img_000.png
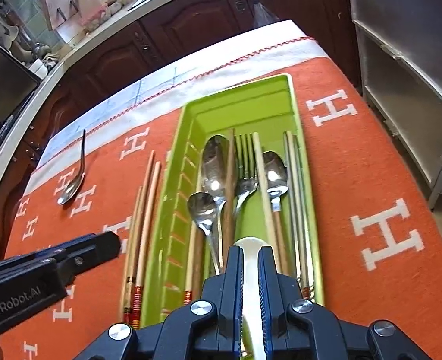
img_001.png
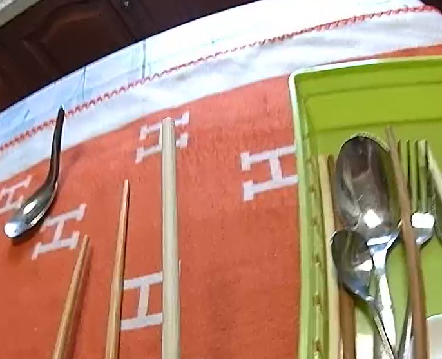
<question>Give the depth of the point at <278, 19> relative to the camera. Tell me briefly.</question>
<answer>414 millimeters.</answer>
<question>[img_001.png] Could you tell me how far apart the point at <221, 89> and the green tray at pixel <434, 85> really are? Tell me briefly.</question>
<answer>Approximately 180 millimeters.</answer>
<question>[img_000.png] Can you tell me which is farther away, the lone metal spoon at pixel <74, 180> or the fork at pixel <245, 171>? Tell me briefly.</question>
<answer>The lone metal spoon, by depth.</answer>
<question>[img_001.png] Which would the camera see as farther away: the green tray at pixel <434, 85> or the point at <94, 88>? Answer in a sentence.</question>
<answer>It's the point at <94, 88>.</answer>
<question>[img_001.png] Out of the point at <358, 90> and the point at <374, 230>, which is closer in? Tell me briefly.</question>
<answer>The point at <374, 230>.</answer>
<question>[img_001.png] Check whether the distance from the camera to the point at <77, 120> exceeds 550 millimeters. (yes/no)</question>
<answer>no</answer>
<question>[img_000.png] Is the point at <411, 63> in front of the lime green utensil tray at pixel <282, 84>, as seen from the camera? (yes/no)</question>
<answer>no</answer>
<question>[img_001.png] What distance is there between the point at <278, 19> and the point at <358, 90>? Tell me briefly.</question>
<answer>Looks like 210 millimeters.</answer>
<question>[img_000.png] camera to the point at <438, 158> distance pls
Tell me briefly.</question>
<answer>Maybe 562 millimeters.</answer>
